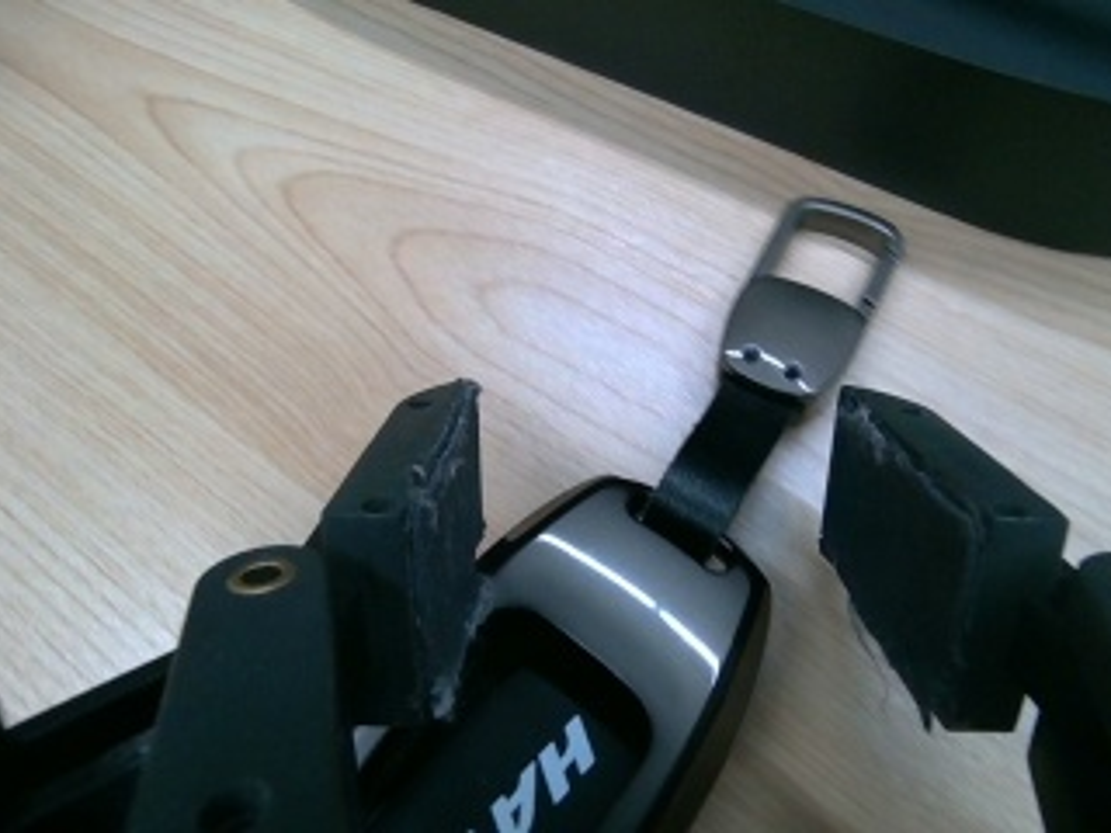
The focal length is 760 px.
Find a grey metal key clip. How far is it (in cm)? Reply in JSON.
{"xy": [789, 341], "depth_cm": 10.4}
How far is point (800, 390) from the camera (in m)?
0.100
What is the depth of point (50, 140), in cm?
16.4
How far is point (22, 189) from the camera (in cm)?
15.7
